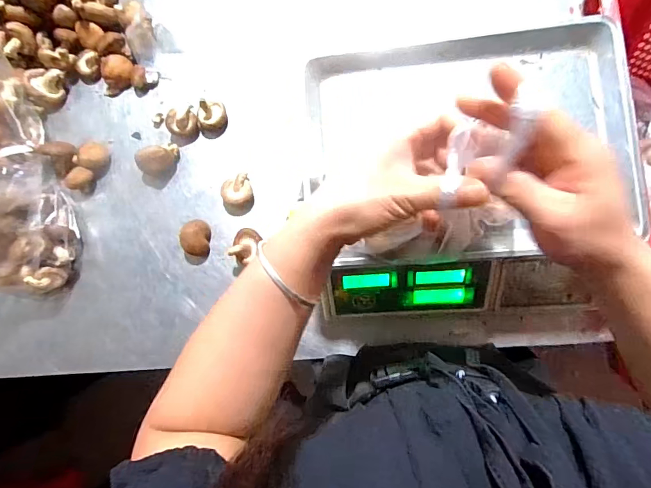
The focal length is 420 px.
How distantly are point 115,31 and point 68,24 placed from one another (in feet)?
0.203

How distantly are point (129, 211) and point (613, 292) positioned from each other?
58.4 centimetres

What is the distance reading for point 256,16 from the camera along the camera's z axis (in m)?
0.635

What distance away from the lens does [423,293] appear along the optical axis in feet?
1.654

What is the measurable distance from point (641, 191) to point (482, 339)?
0.789 ft

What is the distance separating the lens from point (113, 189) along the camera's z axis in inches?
24.38

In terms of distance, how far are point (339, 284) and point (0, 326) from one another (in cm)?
52.9

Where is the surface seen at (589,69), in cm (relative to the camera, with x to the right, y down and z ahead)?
(27.4, -18.1, 43.8)

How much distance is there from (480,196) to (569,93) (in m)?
0.293

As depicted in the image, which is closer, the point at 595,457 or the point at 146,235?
the point at 595,457

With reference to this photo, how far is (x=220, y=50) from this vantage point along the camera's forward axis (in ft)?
2.078

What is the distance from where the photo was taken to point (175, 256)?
584 mm

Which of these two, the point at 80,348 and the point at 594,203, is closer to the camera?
the point at 594,203

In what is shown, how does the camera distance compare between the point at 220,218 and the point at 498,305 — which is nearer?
the point at 498,305

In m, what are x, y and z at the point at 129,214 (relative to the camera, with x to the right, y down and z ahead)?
(-0.286, -0.043, 0.605)

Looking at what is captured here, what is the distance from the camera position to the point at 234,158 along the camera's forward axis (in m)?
0.613

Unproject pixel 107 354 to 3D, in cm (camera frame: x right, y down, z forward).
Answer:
(-31.5, 16.0, 59.9)

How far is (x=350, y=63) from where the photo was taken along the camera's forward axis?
0.472 metres

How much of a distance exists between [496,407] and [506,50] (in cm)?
40.1

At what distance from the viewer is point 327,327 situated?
542 millimetres

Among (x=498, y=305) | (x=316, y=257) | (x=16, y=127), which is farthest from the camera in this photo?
(x=16, y=127)

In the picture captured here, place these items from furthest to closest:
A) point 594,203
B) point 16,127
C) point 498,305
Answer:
1. point 16,127
2. point 498,305
3. point 594,203

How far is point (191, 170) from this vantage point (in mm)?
605
